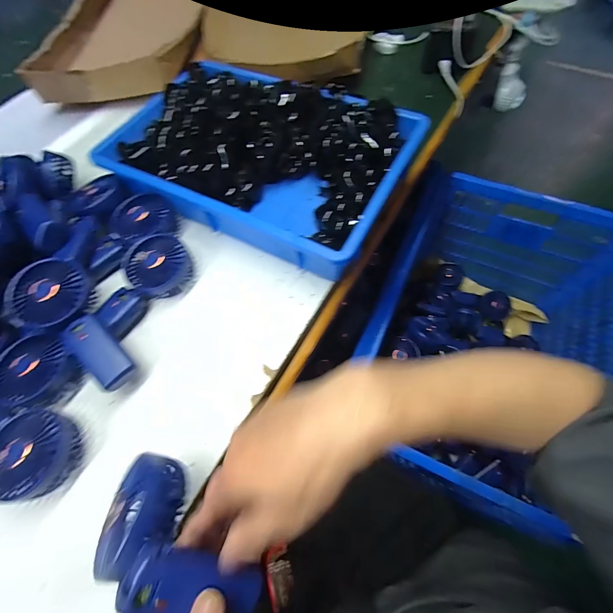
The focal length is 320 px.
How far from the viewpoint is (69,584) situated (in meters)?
0.307

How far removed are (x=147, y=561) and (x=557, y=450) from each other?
28.4 centimetres

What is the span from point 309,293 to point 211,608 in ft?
1.048

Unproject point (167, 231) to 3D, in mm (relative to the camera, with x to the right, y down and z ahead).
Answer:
(-199, -108, 458)

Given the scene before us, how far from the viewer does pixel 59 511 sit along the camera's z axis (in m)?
0.335

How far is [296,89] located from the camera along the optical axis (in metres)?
0.502

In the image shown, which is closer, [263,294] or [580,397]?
[580,397]

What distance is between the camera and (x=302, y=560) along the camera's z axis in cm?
40.9

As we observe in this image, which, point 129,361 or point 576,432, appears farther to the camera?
point 129,361

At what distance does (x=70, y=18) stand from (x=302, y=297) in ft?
3.157

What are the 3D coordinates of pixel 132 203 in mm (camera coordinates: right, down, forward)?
(-259, -153, 474)

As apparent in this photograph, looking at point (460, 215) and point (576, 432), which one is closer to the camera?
point (576, 432)

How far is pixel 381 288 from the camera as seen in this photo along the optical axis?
2.148 ft

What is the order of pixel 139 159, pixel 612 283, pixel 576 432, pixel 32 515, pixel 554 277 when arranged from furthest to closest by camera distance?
pixel 554 277 > pixel 612 283 > pixel 139 159 > pixel 32 515 > pixel 576 432

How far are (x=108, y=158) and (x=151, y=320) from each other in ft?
0.897

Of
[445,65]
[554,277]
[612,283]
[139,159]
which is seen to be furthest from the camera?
[554,277]

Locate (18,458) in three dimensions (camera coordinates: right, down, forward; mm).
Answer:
(-284, 150, 315)

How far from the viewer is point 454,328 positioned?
0.913 m

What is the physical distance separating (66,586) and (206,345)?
10.53 inches

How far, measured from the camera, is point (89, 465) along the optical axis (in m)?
0.355

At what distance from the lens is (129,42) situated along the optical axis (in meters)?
0.850

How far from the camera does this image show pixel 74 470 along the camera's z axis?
13.68 inches

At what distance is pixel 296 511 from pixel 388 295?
50.3 cm
